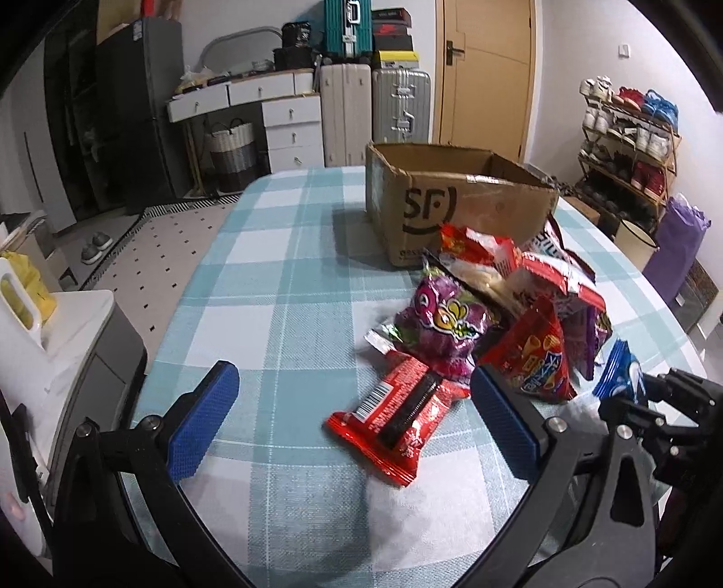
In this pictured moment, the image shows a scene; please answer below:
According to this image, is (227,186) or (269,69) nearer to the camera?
(269,69)

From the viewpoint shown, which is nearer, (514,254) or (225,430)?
(225,430)

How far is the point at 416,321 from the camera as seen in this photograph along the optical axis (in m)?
0.202

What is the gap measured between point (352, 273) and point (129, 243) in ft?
5.801

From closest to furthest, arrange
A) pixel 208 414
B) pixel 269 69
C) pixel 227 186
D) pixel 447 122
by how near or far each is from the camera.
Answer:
1. pixel 208 414
2. pixel 269 69
3. pixel 227 186
4. pixel 447 122

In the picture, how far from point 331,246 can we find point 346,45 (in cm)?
159.9

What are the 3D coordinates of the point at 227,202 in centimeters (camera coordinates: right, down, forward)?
(-80.4, -52.0, 159.0)

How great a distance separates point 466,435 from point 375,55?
6.316 feet

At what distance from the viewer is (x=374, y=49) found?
127.9cm

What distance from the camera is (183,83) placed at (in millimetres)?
1285

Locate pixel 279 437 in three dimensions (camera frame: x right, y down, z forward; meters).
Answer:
(-0.053, 0.108, 0.171)

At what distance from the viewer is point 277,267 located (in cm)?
32.3

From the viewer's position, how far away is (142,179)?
152.6 cm

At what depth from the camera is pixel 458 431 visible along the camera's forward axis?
17.1cm

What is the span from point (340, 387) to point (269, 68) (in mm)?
1956

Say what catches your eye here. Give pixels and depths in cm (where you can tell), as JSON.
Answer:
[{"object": "box", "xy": [452, 199], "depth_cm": 25.1}, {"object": "shoe rack", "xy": [625, 148]}, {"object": "white side cabinet", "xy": [59, 334]}, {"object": "purple bag", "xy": [443, 326], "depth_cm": 18.5}, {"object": "blue-and-white checked table", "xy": [280, 281], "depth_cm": 30.5}, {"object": "flat red snack pack", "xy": [398, 415], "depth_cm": 15.5}]

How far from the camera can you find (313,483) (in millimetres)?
146

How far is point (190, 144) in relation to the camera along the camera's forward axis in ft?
5.078
